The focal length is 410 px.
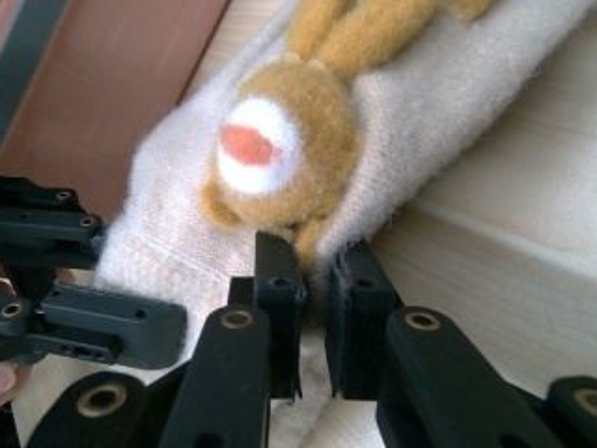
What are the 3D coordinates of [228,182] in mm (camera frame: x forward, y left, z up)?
(104, 18, 11)

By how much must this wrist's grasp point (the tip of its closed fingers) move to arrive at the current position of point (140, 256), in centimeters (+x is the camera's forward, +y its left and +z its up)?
(0.9, 4.8, -0.4)

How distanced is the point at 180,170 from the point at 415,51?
7.5cm

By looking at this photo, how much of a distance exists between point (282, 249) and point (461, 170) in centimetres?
6.5

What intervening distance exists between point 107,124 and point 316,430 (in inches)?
6.95

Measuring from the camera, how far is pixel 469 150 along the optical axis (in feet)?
0.408

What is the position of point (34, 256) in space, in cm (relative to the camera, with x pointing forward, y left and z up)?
(14.6, 10.1, -1.3)

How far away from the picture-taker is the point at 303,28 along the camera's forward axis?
3.56 inches

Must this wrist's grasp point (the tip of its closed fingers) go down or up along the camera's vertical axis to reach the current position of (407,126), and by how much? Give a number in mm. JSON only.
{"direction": "up", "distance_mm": 27}

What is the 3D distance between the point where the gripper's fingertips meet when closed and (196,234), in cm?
3.1

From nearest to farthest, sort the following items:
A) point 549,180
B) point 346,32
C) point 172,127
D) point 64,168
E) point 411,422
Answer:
point 411,422 < point 346,32 < point 549,180 < point 172,127 < point 64,168

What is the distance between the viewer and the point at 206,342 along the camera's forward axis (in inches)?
2.32

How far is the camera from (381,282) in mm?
78

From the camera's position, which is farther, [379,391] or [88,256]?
[88,256]

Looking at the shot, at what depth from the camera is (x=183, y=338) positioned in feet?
0.362

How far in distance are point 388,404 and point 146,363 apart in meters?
0.078

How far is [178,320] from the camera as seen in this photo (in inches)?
4.52

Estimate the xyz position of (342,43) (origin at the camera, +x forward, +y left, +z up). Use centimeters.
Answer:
(8.6, -0.9, 3.8)

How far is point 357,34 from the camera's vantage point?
0.085 m

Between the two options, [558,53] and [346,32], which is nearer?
[346,32]

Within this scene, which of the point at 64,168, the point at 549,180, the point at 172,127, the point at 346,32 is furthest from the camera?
the point at 64,168

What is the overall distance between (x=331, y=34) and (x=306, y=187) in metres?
0.033

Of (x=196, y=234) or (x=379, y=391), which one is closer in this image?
(x=379, y=391)

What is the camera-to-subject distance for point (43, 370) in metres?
0.254

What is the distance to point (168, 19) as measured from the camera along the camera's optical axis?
20.8 centimetres

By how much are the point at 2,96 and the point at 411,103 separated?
0.569ft

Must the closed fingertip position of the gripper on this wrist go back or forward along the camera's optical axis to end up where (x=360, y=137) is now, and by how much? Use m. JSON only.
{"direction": "back", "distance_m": 0.026}
